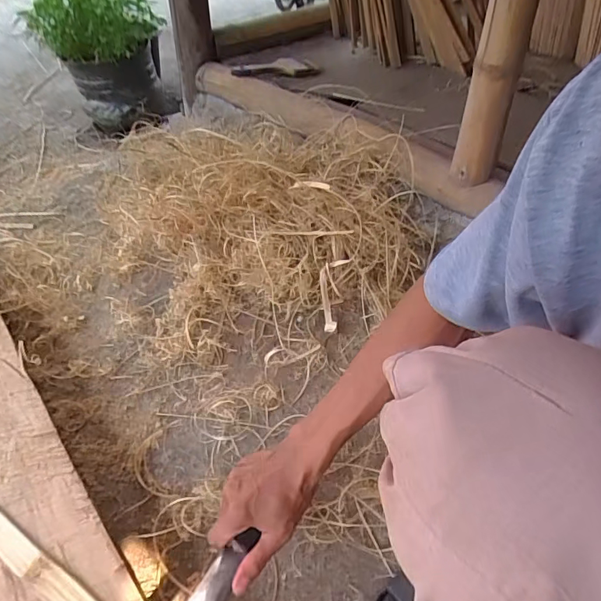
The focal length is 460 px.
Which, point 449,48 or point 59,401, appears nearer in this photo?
point 59,401

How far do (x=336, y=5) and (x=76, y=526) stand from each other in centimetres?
132.5

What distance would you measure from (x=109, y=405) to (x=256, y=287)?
11.44 inches

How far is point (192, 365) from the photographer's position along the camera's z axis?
28.21 inches

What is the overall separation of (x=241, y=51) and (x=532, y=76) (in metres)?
0.699

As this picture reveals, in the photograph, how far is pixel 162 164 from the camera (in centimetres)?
92.9

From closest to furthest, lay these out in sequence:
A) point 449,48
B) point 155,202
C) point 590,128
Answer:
point 590,128 → point 155,202 → point 449,48

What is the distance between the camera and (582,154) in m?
0.226

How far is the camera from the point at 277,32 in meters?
1.203

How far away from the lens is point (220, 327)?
732mm

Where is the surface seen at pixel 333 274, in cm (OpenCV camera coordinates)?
(5.6, -4.4, 77.2)

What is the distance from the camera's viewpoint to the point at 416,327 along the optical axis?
438mm

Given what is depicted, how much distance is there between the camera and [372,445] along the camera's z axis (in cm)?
62.1

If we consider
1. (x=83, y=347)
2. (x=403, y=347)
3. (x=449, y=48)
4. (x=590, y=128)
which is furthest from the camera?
(x=449, y=48)

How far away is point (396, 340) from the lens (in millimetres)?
445

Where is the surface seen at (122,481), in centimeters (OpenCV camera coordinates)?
(-22.8, 23.3, 60.7)

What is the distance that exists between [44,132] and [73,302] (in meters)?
0.825

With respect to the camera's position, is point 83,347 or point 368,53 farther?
point 368,53

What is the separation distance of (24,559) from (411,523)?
45.2 cm

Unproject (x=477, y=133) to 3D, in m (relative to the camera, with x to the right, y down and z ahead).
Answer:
(0.284, -0.268, 0.718)

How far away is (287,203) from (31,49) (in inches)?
60.23

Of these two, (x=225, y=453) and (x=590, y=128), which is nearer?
(x=590, y=128)

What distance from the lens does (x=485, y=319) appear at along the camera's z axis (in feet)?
1.299
